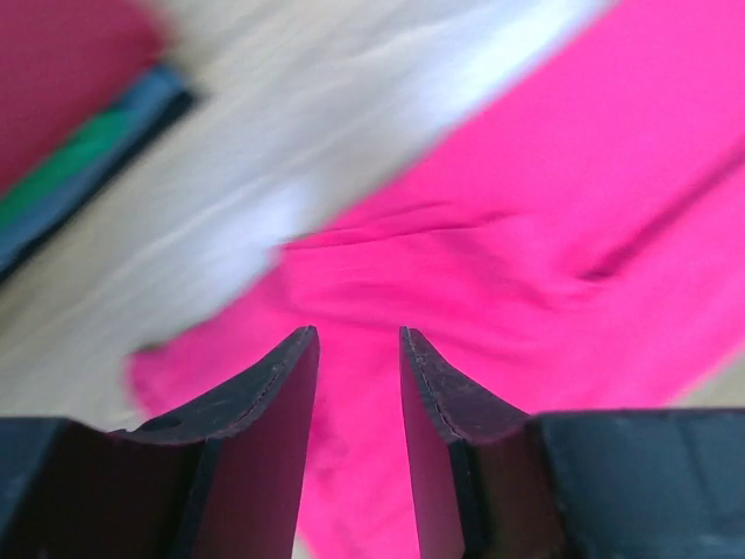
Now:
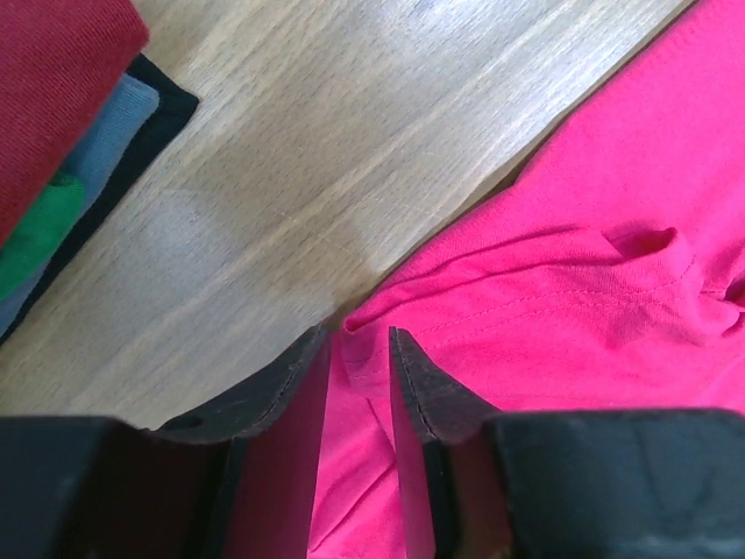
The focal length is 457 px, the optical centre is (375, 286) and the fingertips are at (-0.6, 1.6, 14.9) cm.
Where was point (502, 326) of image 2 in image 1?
[403, 277]
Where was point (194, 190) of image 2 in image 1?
[192, 156]
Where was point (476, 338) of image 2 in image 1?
[383, 285]
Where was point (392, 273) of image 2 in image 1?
[328, 227]
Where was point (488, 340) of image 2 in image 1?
[392, 289]
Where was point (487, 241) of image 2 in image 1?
[394, 207]
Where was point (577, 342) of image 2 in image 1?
[463, 298]
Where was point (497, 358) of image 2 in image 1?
[399, 302]
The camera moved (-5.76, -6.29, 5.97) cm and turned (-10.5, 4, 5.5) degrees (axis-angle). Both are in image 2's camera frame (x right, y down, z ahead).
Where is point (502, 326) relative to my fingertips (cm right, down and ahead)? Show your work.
Same point in image 1: (403, 277)
Lens distortion: small
Without the rotation = (403, 277) rotated by (10.5, -4, -5.5) degrees = (366, 191)
Disparity in x = 366 - 502 = -136 px
Pixels from centre = 366 - 375 = -9 px
Depth = (focal length · move right - pixels from centre · move ahead) / disparity = (457 · (-5.76) - (-9) · 5.97) / (-136) = (-2632.32 - (-53.73)) / (-136) = -2578.59 / (-136) = 19.0 cm
Right of the camera = (x - centre x) · depth / focal length = (502 - 375) · 19.0 / 457 = 5.3 cm
Down from the camera = (y - centre y) · depth / focal length = (326 - 286) · 19.0 / 457 = 1.7 cm
From the fingertips = (right, down, depth) - fingertips = (5.3, 1.7, 19.0) - (-0.6, 1.6, 14.9) = (5.9, 0.1, 4.1) cm
Between the fingers? no
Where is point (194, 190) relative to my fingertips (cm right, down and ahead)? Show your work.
Same point in image 1: (192, 156)
Lens distortion: small
Without the rotation = (192, 156) rotated by (10.5, -4, -5.5) degrees = (122, 76)
Disparity in y = 76 - 190 = -114 px
Pixels from centre = 76 - 286 = -210 px
Depth = (focal length · move down - pixels from centre · move ahead) / disparity = (457 · (-6.29) - (-210) · 5.97) / (-114) = (-2874.53 - (-1253.7)) / (-114) = -1620.83 / (-114) = 14.2 cm
Right of the camera = (x - centre x) · depth / focal length = (194 - 375) · 14.2 / 457 = -5.6 cm
Down from the camera = (y - centre y) · depth / focal length = (190 - 286) · 14.2 / 457 = -3.0 cm
From the fingertips = (right, down, depth) - fingertips = (-5.6, -3.0, 14.2) - (-0.6, 1.6, 14.9) = (-5.0, -4.6, -0.7) cm
Between the fingers? no
